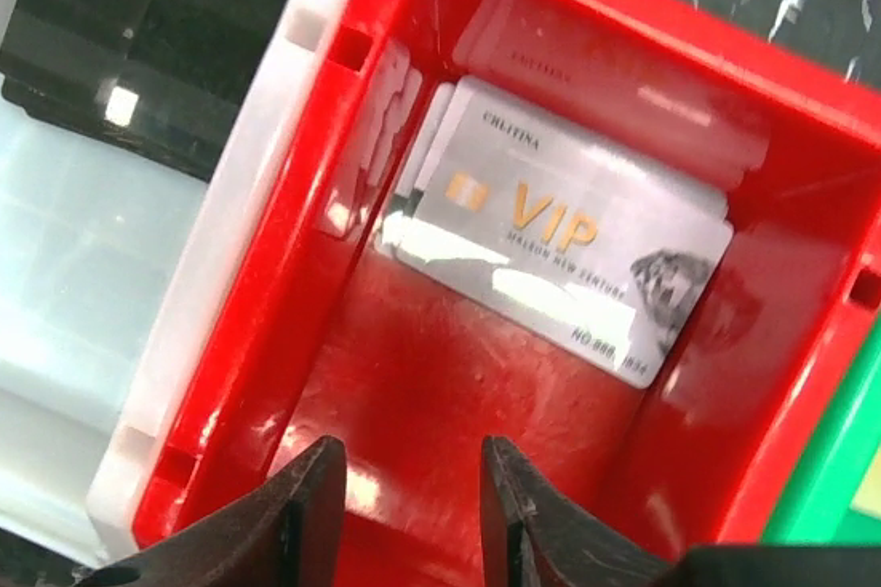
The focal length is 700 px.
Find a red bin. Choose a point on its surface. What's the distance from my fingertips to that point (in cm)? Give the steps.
Where the fingertips would meet: at (407, 452), depth ~ 14.9 cm
Red bin: at (355, 354), depth ~ 21.3 cm
Forward = object depth - fingertip depth = 21.3 - 14.9 = 6.4 cm
Right of the fingertips ~ -1.9 cm
Down from the fingertips ~ -2.2 cm
Distance = sqrt(forward**2 + right**2 + down**2) = sqrt(6.4**2 + (-1.9)**2 + (-2.2)**2) = 7.0 cm
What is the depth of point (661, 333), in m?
0.20
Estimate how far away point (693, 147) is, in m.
0.18
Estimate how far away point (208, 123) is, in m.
0.20
